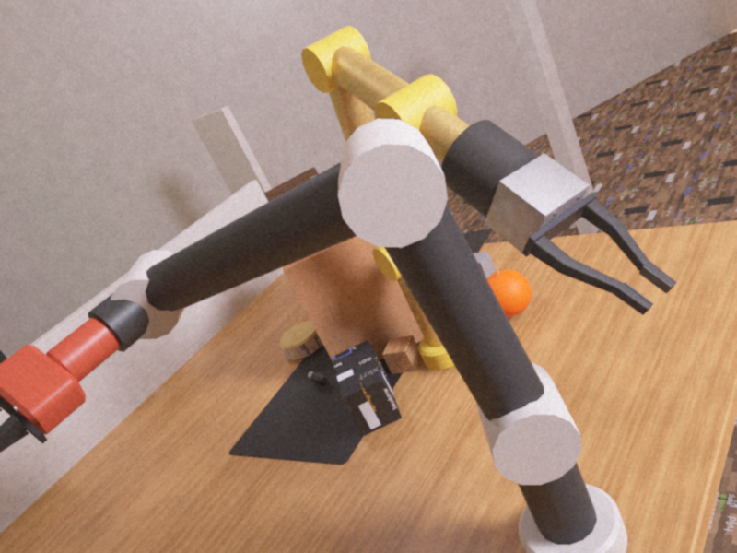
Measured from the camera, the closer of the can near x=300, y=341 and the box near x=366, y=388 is the box.
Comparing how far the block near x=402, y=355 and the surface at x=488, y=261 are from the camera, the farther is the surface at x=488, y=261.
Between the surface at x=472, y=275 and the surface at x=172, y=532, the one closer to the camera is the surface at x=472, y=275.
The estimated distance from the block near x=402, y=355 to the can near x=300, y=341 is 25.7 cm.
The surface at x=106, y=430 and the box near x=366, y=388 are 65.9 cm apart.
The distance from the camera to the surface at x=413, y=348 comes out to 105.1 cm.
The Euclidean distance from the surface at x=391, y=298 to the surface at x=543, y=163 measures 50.9 cm.
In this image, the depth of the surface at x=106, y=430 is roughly 130.7 cm.
